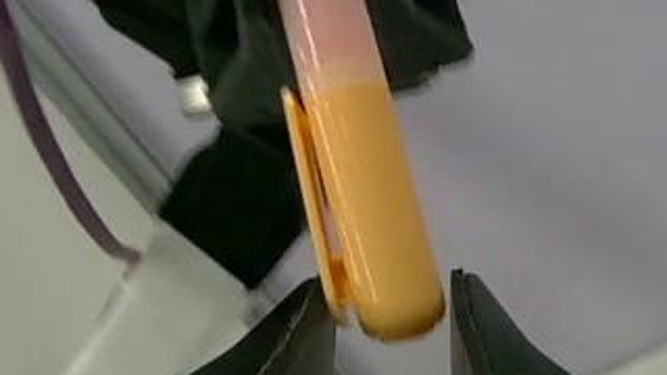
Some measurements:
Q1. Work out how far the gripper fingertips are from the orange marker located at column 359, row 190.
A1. approx 2.6 cm

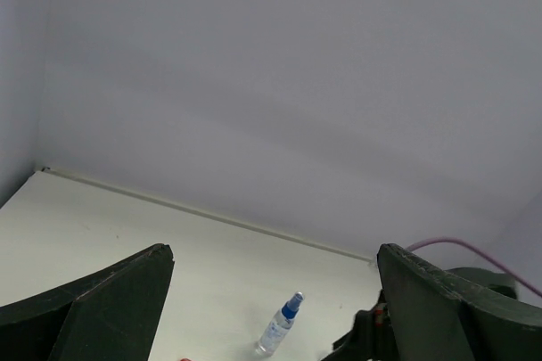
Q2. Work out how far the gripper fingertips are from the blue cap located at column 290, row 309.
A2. approx 38.8 cm

